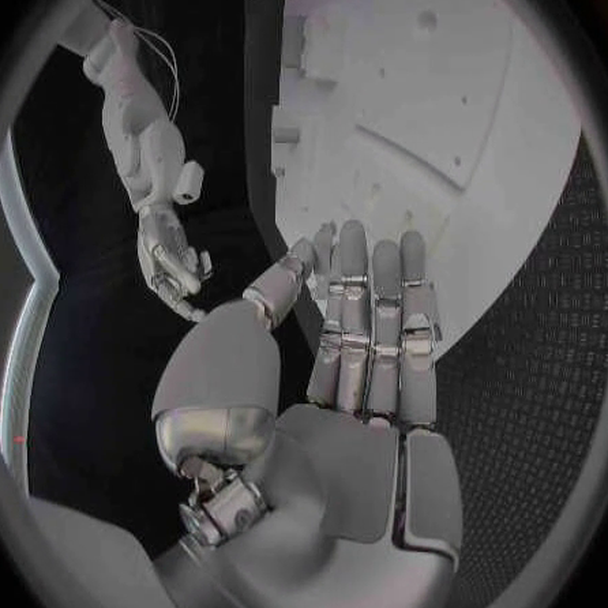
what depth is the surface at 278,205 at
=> 0.374 metres from the camera.
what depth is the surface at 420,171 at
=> 0.105 metres from the camera.
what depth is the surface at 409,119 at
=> 0.091 metres from the camera.
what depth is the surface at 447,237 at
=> 0.101 metres from the camera.
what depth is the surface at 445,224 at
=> 0.098 metres from the camera.
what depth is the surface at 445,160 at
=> 0.081 metres from the camera.
